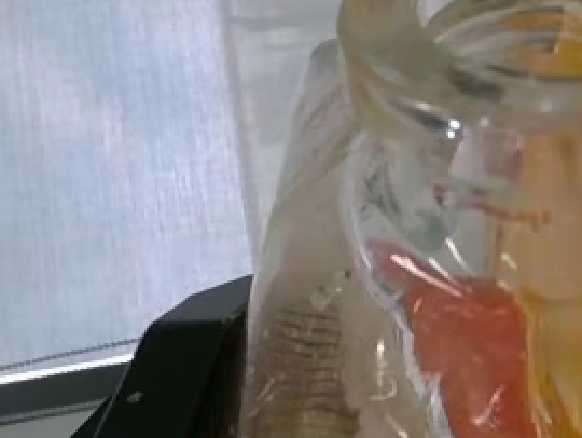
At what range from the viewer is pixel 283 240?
8.5 centimetres

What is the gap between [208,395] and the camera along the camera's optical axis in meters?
0.073

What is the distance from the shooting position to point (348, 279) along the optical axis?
80mm

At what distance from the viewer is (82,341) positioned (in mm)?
721

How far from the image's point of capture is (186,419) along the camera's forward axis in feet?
0.230

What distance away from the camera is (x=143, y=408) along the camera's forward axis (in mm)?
72

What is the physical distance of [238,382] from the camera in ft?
0.254

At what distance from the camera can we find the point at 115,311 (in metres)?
0.721

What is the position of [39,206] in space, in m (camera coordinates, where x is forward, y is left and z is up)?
(0.723, 0.196, 0.011)

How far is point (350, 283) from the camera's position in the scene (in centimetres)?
8.0
